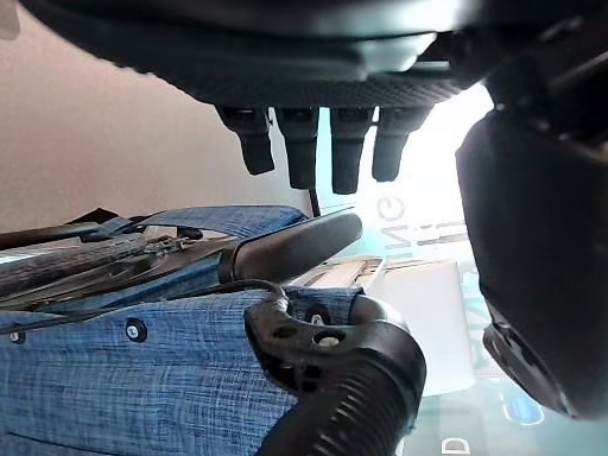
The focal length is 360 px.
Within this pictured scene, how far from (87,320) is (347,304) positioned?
15.9 cm

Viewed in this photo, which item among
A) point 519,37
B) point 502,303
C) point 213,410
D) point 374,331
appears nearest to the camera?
point 519,37

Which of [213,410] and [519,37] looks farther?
[213,410]

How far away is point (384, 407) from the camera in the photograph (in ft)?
0.252

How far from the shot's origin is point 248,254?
0.804ft

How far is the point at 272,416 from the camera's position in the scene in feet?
0.560

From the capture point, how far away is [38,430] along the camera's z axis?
249 millimetres

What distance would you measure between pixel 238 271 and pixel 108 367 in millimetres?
91

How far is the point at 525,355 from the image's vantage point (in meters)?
0.072

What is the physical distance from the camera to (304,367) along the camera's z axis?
96 millimetres

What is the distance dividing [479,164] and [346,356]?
0.057m

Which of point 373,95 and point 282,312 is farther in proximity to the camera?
point 282,312

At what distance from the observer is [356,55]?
2.24 inches

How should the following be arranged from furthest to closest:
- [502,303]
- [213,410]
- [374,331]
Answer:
1. [213,410]
2. [374,331]
3. [502,303]

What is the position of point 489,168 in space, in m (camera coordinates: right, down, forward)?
(0.033, -0.011, 0.061)

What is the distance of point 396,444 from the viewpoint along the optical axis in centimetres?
8.0

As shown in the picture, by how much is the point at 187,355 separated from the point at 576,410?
176 millimetres

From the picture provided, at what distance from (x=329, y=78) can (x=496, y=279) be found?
0.167 ft

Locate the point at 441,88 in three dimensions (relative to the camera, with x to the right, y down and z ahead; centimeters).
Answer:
(2.6, -2.7, 6.8)

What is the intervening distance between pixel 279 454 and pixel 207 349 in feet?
0.439

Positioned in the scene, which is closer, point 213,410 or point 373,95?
point 373,95

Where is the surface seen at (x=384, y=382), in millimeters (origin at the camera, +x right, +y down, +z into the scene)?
(19, 36, 83)

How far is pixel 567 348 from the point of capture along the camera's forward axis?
62 millimetres
